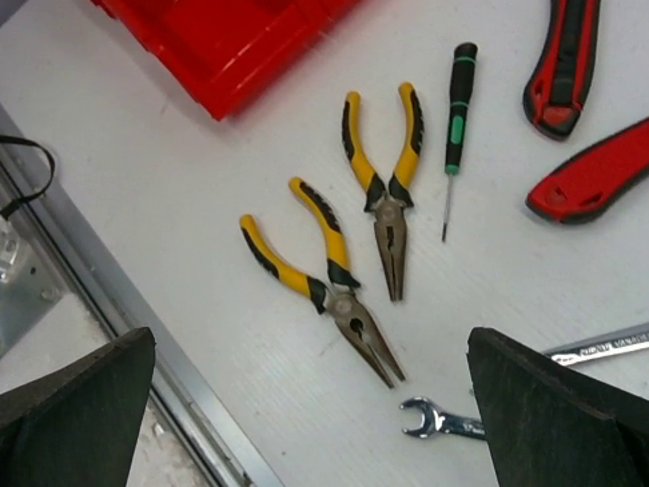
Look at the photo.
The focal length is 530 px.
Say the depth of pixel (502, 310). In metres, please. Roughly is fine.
About 0.33 m.

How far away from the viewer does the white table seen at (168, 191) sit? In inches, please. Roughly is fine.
Around 17 in.

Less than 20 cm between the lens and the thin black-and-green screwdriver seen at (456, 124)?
No.

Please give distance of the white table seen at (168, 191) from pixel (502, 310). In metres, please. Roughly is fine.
Just about 0.27 m.

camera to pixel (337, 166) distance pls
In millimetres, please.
About 393 mm from the camera.

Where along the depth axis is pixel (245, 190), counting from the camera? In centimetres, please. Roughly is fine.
I'd estimate 41 cm.

